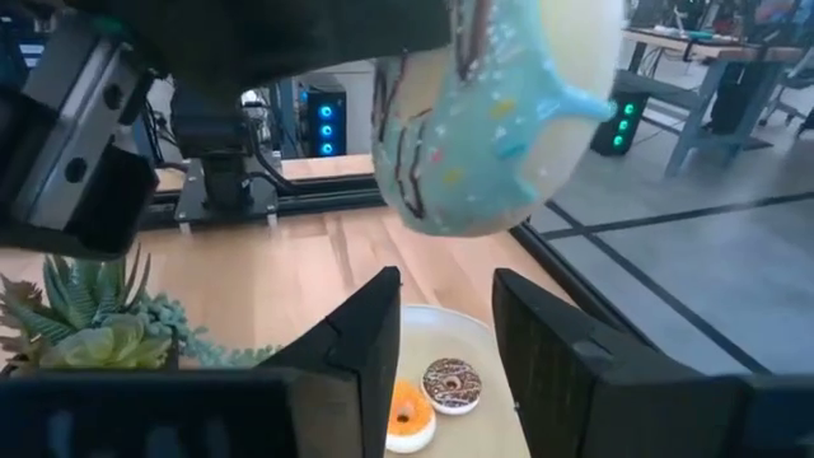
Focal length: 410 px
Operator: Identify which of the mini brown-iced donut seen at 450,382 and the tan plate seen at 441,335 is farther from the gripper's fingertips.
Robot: tan plate
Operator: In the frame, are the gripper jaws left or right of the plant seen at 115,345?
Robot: right
